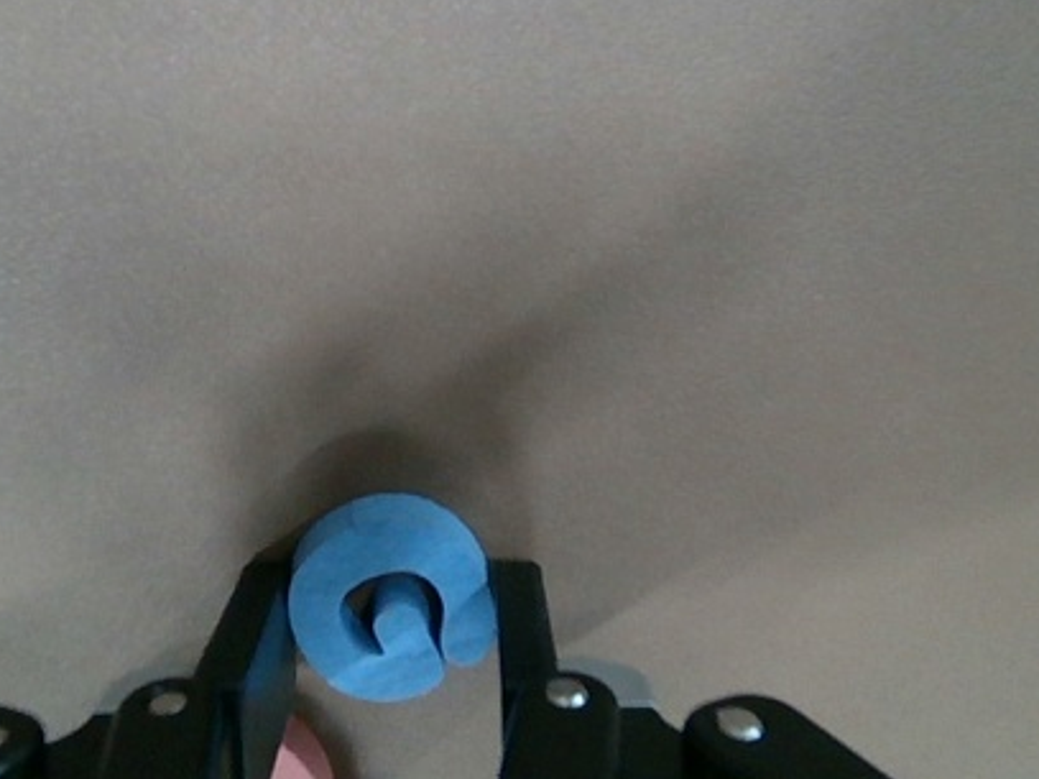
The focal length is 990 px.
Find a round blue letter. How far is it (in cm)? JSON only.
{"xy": [386, 596], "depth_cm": 14.6}
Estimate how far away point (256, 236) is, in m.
0.143
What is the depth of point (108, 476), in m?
0.150
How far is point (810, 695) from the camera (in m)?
0.167
